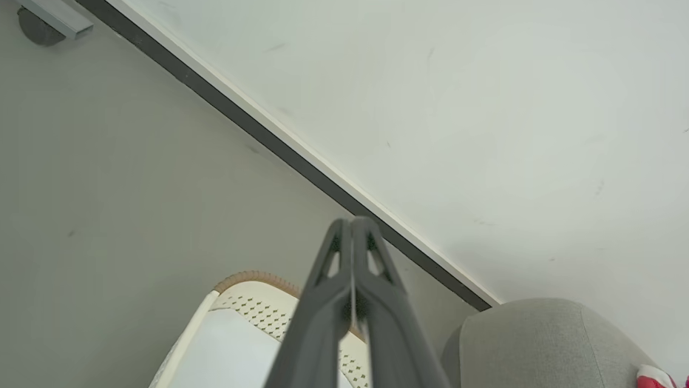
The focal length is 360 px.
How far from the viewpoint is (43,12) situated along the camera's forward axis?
1.699 feet

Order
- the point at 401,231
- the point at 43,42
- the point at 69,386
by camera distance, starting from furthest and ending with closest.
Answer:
the point at 401,231 → the point at 43,42 → the point at 69,386

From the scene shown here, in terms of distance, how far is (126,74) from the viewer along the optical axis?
0.646 meters

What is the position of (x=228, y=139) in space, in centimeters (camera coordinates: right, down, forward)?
(-23.3, -11.0, 73.1)

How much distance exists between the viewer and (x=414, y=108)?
0.677m

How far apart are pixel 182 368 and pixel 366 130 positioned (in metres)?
0.511

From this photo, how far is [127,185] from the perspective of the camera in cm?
54.0

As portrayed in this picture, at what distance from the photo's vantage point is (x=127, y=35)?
68.0cm

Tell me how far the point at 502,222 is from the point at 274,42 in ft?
1.982

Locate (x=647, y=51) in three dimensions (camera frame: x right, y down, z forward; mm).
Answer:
(470, -222, 544)

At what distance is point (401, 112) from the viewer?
0.685 metres

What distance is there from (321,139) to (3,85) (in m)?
0.512

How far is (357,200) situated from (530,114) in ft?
1.264

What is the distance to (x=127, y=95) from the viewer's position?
0.626 meters

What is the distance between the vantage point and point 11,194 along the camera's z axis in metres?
0.434

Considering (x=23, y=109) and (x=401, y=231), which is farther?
(x=401, y=231)

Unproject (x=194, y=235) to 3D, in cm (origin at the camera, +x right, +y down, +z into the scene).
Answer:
(-23.7, 6.7, 56.9)

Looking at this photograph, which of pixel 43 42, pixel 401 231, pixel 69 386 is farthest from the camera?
pixel 401 231

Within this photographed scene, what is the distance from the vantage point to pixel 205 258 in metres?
0.564

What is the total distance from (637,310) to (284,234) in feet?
2.992

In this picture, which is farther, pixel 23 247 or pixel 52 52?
pixel 52 52

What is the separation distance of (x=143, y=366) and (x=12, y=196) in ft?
0.873
